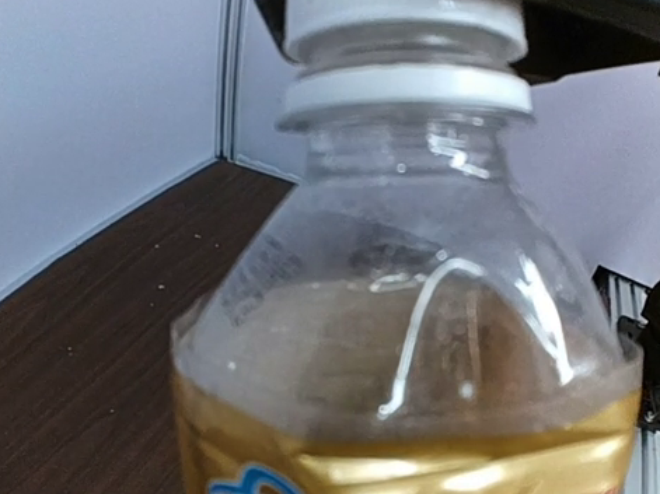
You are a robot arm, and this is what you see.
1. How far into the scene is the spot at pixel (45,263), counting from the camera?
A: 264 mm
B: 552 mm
B
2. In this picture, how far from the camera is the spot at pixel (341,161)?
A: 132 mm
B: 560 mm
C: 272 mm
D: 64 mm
D
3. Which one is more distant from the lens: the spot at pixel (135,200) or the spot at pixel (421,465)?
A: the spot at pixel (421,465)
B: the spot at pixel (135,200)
B
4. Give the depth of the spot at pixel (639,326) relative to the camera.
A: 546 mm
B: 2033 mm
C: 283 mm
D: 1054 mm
A
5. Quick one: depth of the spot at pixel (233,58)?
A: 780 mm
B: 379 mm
A
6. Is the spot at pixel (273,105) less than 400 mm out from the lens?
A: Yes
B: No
B
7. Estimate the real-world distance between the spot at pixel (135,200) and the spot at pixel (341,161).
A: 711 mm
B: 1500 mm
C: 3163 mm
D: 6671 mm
A
